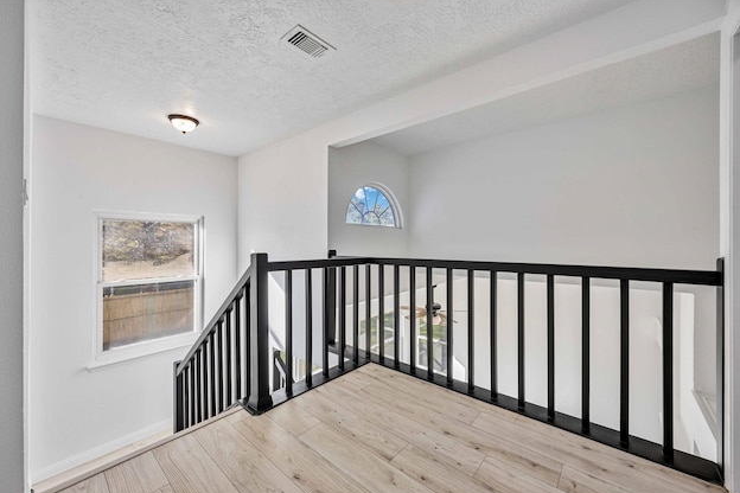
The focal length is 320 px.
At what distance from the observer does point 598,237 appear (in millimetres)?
3345

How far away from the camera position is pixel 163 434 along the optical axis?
3.89 metres

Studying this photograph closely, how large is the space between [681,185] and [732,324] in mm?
2355

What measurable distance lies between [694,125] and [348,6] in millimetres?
3247

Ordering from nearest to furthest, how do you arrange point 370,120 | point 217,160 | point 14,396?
point 14,396 < point 370,120 < point 217,160

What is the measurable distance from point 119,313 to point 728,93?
520 cm

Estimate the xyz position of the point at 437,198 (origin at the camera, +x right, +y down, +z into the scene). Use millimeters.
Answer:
(955, -685, 4547)

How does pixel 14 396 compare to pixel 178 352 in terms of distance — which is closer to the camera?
pixel 14 396

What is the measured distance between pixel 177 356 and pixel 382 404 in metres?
3.42

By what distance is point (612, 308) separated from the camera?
340 centimetres

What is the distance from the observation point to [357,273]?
2.60m

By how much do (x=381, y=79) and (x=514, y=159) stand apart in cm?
216

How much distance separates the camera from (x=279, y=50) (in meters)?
2.13

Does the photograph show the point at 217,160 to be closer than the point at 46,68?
No

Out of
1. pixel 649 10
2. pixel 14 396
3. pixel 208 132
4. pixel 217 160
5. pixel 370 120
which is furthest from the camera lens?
pixel 217 160

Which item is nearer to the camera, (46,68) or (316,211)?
(46,68)

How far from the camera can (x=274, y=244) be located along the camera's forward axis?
13.2 feet

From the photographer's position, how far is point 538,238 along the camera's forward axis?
12.1 feet

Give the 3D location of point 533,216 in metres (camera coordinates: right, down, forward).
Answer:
(1.92, -0.36, 3.75)

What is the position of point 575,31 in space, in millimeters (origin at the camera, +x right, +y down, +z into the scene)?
(1230, -1287, 1910)

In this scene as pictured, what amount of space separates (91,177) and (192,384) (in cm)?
253

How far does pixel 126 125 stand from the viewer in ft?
11.0

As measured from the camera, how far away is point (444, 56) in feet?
7.29
